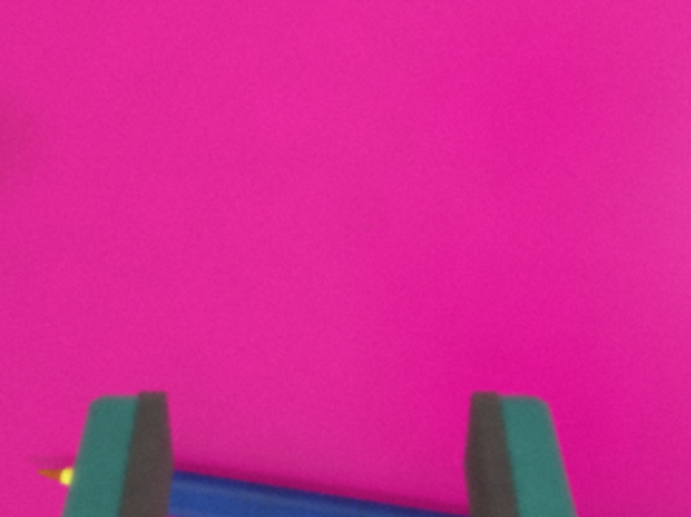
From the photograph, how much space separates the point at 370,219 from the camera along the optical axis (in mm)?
186

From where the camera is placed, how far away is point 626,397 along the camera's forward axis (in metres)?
0.183

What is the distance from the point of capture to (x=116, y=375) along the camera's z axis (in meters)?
0.196

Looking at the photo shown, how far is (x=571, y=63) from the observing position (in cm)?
17.8

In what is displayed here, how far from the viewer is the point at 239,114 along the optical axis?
0.614 ft

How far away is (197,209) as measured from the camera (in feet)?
0.624

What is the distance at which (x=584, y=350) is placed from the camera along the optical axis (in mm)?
184

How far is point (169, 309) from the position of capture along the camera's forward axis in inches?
7.60

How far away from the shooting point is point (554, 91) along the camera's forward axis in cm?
17.9
